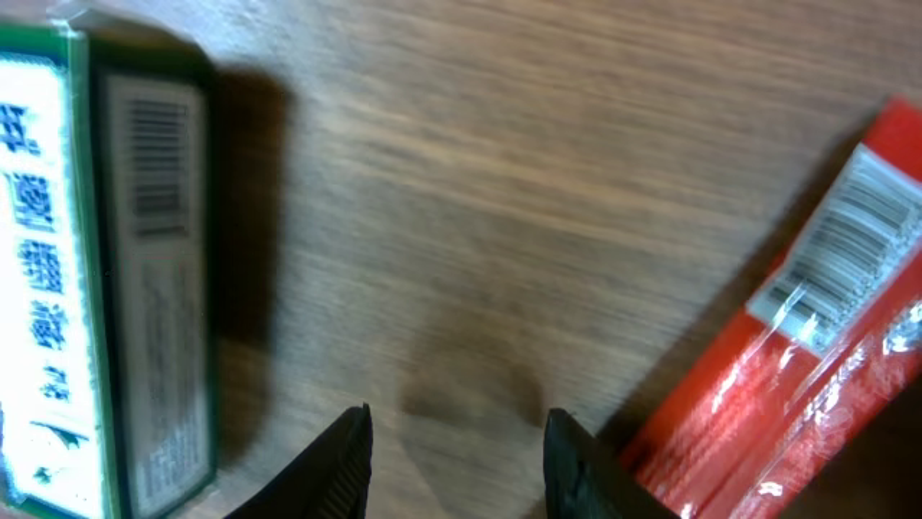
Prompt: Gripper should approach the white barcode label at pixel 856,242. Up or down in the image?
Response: up

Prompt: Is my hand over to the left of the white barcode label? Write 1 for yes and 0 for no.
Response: 1

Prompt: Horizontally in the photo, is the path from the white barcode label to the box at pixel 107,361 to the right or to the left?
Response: left

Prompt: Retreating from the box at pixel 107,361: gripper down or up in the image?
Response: down

